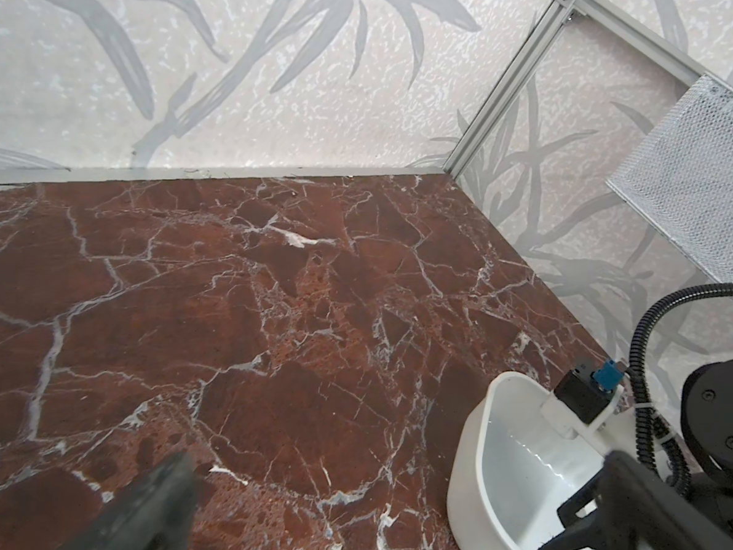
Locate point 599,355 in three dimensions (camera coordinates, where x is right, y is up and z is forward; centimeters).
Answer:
(38.0, -11.9, 65.4)

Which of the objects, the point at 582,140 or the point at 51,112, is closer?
the point at 51,112

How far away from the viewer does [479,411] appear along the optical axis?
0.373 meters

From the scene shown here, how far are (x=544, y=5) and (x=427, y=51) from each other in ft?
0.860

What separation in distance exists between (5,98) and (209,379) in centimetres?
27.6

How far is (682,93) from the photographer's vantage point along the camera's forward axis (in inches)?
23.24

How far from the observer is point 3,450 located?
263 millimetres

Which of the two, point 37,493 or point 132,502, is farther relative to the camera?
point 37,493

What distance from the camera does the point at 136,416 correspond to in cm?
30.3

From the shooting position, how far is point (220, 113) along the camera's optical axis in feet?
1.564

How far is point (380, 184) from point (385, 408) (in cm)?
36.0

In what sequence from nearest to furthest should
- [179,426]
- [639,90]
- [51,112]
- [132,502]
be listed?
[132,502] → [179,426] → [51,112] → [639,90]

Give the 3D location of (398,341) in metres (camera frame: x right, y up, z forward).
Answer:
(0.037, -0.066, 0.462)

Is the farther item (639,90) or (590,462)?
(639,90)

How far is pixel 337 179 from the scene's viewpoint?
0.605 meters

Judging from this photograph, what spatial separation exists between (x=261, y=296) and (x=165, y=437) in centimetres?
14.3

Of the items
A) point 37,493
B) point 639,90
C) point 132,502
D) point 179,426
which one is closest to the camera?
point 132,502

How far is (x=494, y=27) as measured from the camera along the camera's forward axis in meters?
0.639

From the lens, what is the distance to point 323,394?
14.92 inches

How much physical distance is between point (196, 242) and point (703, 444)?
1.353 feet

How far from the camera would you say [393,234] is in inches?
23.14

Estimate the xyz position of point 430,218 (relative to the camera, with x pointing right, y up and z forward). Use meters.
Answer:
(0.108, 0.088, 0.667)

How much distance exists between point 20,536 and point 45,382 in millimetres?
83
